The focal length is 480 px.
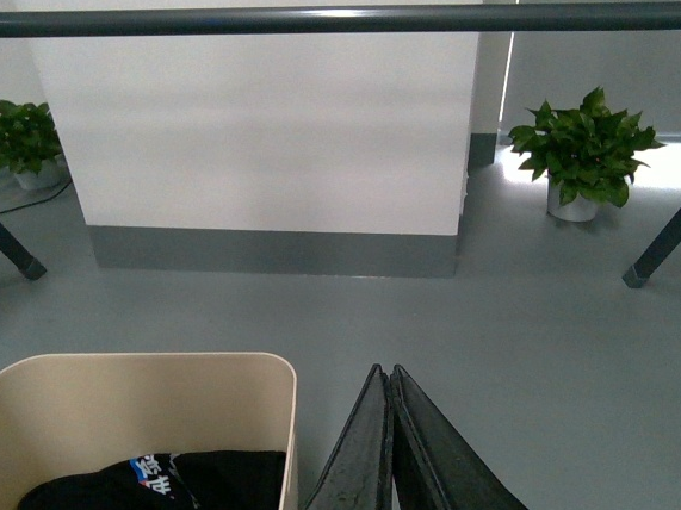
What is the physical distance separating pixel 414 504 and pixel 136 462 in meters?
0.662

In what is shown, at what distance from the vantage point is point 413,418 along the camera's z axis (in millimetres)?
79

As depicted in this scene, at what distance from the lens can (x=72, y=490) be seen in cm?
57.9

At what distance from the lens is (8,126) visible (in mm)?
1555

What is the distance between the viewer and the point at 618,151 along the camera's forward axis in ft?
4.130

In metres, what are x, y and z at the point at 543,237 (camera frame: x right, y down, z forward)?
(0.539, -0.046, 1.266)

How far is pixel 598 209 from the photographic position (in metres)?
1.403

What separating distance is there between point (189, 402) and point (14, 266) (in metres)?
0.898

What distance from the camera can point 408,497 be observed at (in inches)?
3.15

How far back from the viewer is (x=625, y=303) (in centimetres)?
100.9

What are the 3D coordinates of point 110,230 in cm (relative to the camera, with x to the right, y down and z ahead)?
(-54.8, -5.8, 112.4)

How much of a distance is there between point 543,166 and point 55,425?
124.2 cm

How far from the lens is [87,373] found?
0.573 metres

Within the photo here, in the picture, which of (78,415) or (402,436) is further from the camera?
(78,415)

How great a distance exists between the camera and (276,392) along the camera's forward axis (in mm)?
583

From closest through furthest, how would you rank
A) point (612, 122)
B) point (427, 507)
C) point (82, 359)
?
point (427, 507)
point (82, 359)
point (612, 122)

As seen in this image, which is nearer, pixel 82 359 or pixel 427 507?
pixel 427 507

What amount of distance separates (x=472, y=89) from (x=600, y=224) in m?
0.681

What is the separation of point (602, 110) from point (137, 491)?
138.0 cm

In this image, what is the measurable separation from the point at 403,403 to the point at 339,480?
2.1 cm

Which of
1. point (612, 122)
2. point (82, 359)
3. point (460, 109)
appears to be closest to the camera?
point (82, 359)

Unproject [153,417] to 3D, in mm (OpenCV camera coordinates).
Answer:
(-246, 214, 611)

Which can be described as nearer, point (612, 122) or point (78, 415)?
point (78, 415)
